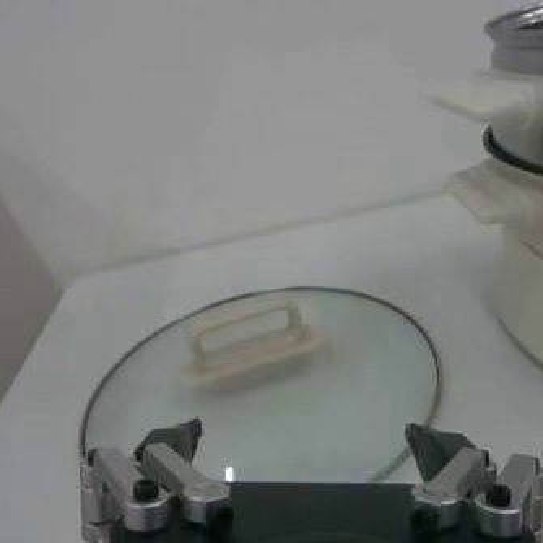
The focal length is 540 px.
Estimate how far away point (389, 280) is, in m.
0.53
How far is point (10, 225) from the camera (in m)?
0.66
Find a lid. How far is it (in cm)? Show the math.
Pixel: (301, 366)
Opposite edges: (103, 381), (440, 386)
Span in the image = √((440 − 103)² + (386 − 381)²) = 337 px
Physical span ≈ 28.1 cm
Distance from the camera = focal length × physical span / span in the image = 540 × 28.1 / 337 = 45.0 cm
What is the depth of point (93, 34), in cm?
56.2
